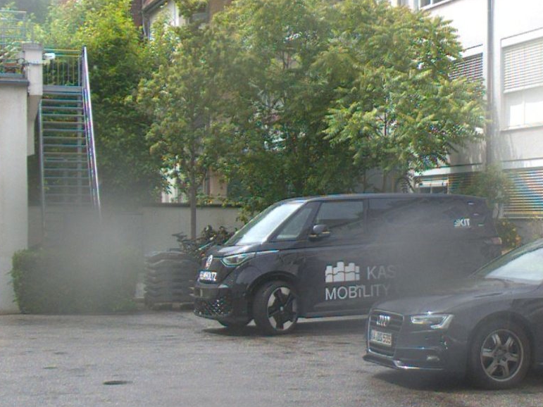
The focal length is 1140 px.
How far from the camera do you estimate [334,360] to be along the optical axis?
12543mm

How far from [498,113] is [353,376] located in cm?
1940

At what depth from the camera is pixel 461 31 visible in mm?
31713

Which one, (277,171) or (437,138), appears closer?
(277,171)

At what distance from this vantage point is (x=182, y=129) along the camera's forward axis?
1077 inches

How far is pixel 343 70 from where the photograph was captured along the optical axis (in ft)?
92.0

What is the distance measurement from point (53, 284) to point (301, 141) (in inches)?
437

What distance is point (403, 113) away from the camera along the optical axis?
27.5 meters

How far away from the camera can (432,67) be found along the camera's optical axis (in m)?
28.8

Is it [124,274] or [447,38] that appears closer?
[124,274]

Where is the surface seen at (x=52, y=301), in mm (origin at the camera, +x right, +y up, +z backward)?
(-3572, -1538, -19186)

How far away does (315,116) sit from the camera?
92.9 feet

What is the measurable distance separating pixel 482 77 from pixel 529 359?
68.4 feet

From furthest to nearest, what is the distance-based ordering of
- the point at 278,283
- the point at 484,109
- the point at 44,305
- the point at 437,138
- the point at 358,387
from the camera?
the point at 437,138 > the point at 484,109 > the point at 44,305 > the point at 278,283 > the point at 358,387

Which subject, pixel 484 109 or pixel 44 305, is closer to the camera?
pixel 44 305

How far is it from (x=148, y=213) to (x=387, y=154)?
7434mm

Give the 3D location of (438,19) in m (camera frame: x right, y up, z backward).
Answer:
(4.28, 4.51, -29.01)

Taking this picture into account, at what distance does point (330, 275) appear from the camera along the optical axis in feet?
52.8

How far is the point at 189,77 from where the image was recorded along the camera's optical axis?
28.0 m

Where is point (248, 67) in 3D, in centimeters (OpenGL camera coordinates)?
(-57, 320, -2847)

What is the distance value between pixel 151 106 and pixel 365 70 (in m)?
5.41

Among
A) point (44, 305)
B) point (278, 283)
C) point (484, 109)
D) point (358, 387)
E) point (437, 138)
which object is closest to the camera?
point (358, 387)

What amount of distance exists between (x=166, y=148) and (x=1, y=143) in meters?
7.31
